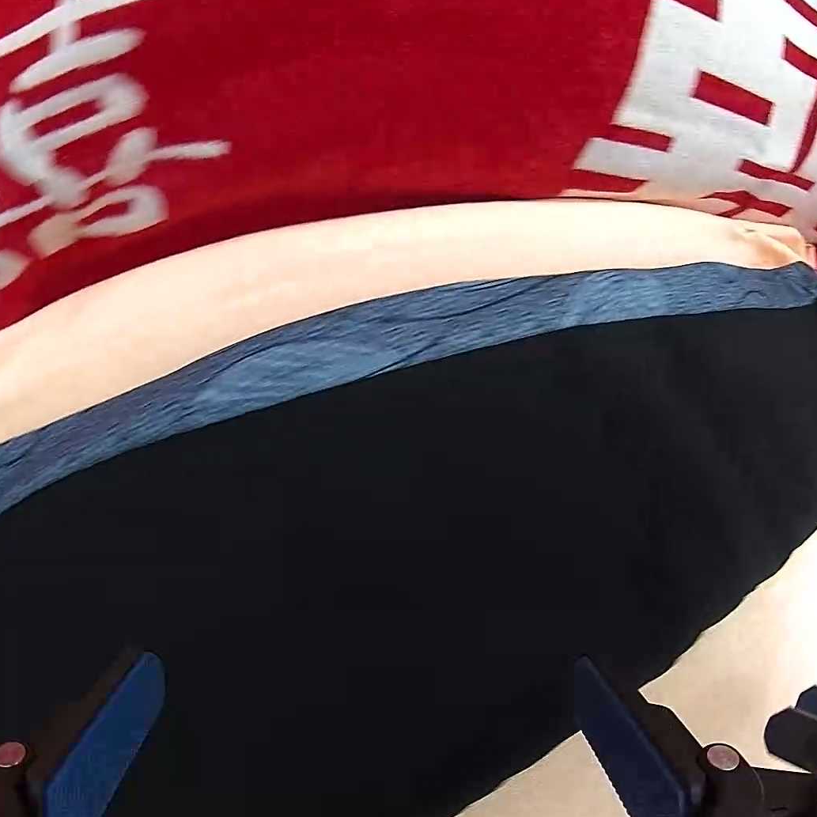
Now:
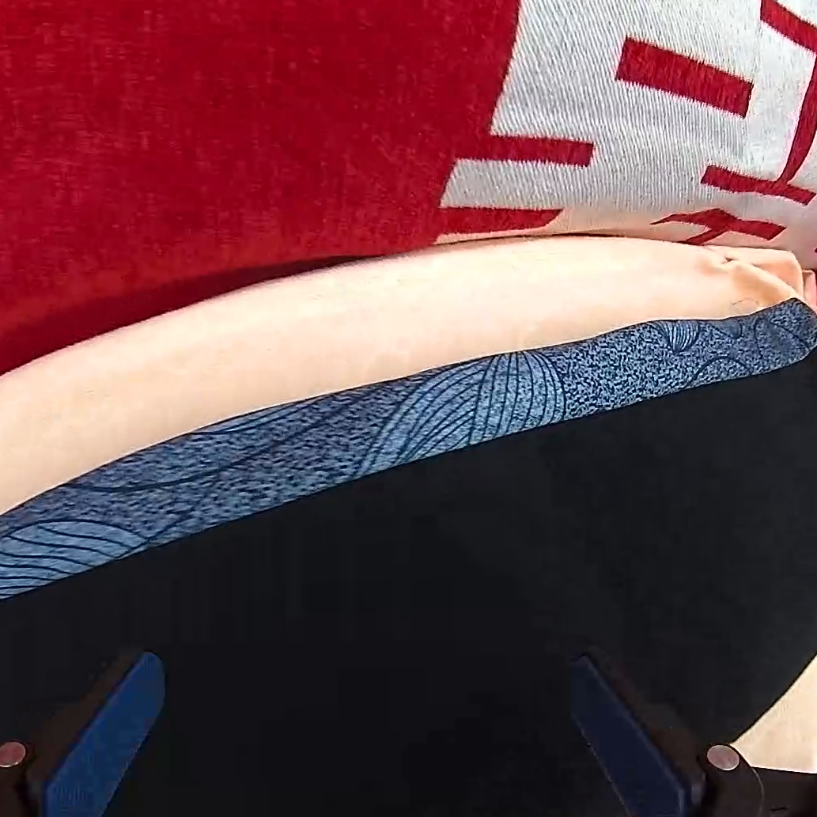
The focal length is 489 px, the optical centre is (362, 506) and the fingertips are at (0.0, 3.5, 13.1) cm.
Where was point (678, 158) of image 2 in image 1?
[722, 153]
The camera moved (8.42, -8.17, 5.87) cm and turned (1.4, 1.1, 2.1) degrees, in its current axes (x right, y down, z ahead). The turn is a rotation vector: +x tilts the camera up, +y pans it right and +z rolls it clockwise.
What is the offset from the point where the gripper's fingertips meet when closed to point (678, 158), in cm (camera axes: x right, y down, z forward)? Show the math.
In image 1: (722, 153)
Lens distortion: too large to triangulate
Depth ≈ 13.9 cm
Right of the camera ≈ 14.0 cm
Down from the camera ≈ -15.4 cm
From the fingertips = (right, down, depth) - fingertips = (14.0, -15.4, 13.9) - (0.0, 3.5, 13.1) = (14.0, -18.9, 0.8) cm
Between the fingers? no
